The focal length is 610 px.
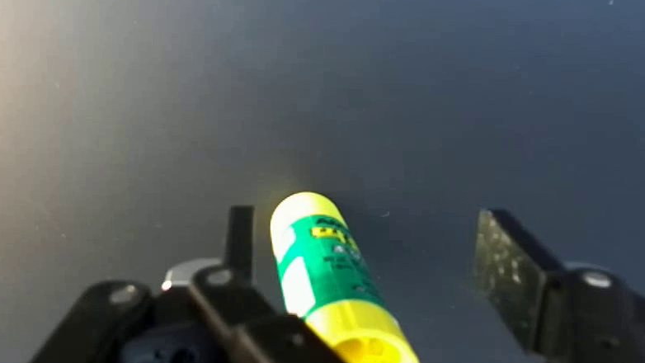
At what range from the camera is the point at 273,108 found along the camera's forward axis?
0.25 metres

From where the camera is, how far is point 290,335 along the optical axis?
97mm

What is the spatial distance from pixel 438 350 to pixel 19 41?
22.8 cm

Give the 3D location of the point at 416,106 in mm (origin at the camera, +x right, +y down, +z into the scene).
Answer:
(39, -31, 257)

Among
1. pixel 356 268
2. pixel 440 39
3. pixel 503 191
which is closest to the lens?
pixel 356 268

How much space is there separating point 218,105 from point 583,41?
150 millimetres

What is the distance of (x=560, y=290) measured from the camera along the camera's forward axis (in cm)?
12.6

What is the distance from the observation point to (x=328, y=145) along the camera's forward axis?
257 millimetres

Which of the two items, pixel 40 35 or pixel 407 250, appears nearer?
pixel 40 35

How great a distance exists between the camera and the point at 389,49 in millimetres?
248

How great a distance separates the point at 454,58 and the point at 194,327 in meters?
0.18

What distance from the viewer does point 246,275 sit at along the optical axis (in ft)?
0.41

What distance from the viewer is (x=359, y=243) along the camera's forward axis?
27.2cm

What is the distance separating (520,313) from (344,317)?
0.144 ft

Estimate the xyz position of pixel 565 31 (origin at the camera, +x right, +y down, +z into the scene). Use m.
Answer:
(0.097, -0.061, 0.256)

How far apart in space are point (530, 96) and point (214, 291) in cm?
18.9

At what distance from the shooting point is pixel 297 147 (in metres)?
0.26

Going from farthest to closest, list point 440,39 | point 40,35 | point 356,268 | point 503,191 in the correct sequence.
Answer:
point 503,191 > point 440,39 > point 40,35 > point 356,268

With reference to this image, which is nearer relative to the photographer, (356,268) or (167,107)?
(356,268)

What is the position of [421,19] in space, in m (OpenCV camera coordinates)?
(0.039, -0.065, 0.246)

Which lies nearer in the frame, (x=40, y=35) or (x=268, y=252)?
(x=40, y=35)

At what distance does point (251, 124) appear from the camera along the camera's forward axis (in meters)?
0.25
